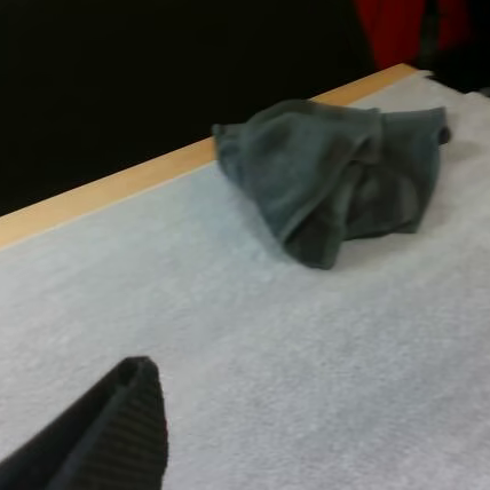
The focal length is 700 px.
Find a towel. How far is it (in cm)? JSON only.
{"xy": [329, 175], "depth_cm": 62.8}
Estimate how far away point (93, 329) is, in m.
0.577
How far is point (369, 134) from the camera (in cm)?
76.6
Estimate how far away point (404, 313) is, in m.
0.576
